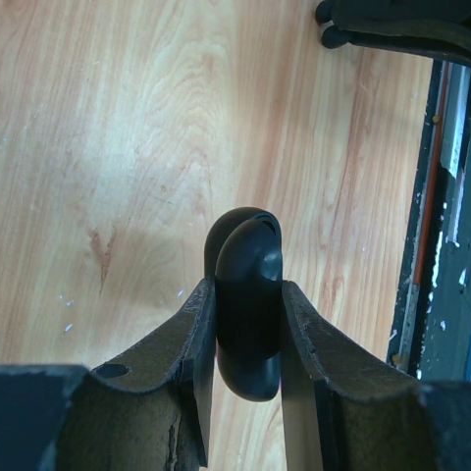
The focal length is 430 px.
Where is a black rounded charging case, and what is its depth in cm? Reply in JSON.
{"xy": [248, 305], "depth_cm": 13.2}
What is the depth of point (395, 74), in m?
0.293
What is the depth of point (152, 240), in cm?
20.7
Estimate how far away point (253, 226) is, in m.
0.136
